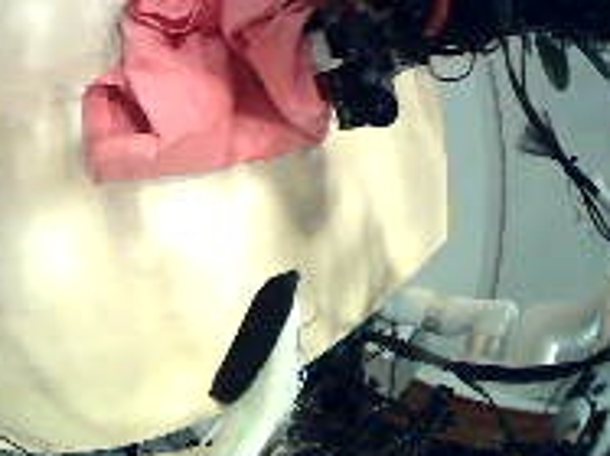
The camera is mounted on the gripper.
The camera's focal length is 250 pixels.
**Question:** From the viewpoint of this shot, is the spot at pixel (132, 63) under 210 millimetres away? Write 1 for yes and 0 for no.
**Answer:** 1

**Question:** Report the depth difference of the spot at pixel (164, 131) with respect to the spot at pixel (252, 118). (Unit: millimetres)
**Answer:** roughly -95 millimetres

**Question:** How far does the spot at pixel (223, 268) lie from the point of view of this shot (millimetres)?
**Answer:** roughly 276 millimetres

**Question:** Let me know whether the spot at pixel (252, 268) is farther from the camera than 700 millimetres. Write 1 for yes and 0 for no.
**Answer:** 0

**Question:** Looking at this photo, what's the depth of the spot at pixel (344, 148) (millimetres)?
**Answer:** roughly 383 millimetres

